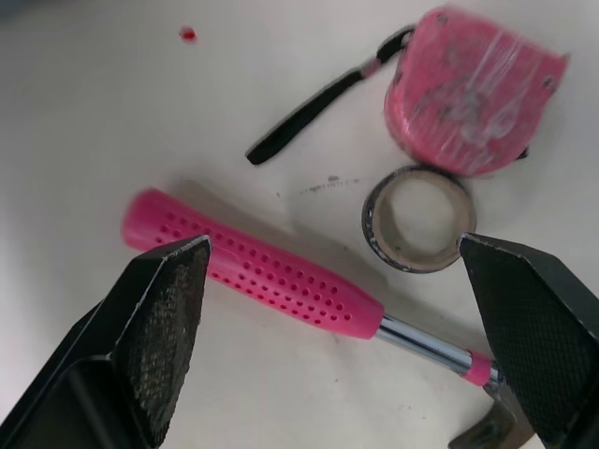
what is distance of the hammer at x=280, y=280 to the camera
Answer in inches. around 5.4 in
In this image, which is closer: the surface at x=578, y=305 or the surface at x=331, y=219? the surface at x=578, y=305
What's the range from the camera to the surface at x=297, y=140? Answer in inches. around 5.8 in
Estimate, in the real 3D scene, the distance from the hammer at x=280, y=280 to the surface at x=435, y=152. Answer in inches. around 3.0 in
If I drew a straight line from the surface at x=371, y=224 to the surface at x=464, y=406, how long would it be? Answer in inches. around 3.4 in
